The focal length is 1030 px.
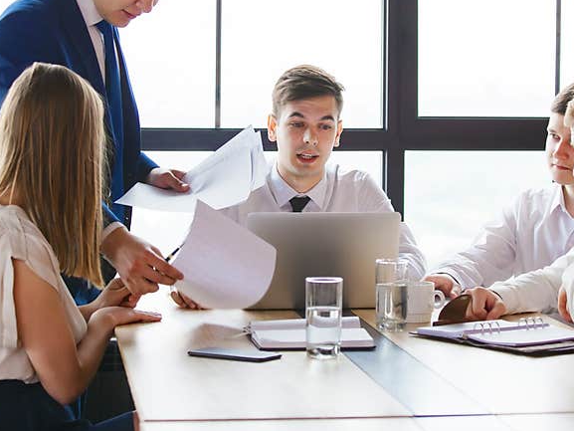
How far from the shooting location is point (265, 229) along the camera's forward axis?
2246 millimetres

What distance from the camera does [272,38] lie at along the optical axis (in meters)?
3.51

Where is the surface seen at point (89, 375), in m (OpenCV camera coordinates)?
(-0.37, 0.30, 1.94)

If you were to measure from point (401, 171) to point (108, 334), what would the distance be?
169 cm

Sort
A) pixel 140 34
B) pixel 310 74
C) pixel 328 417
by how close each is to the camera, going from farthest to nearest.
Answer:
pixel 140 34, pixel 310 74, pixel 328 417

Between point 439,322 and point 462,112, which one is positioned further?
point 462,112

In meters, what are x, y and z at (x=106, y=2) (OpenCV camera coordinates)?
(-0.45, -0.53, 2.57)

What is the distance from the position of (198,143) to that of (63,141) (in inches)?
59.7

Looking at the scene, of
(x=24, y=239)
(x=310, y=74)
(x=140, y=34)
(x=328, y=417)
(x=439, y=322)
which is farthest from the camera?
(x=140, y=34)

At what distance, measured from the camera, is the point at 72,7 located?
8.38 ft

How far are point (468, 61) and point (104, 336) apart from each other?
2014mm

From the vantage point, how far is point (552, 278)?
2.38m

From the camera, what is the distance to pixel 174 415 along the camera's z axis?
4.68ft

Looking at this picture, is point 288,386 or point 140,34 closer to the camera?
point 288,386

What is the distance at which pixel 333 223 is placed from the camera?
2.27 m

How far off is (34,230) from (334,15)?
1.93 meters

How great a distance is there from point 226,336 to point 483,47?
6.56 feet

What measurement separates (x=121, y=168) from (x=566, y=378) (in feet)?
4.68

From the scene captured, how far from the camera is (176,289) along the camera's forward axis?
2341 mm

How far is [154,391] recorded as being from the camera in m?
1.57

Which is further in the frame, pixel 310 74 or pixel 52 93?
pixel 310 74

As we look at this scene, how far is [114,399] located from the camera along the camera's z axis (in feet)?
11.4

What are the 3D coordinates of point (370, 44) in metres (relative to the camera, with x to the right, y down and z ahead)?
(0.29, -0.60, 3.58)
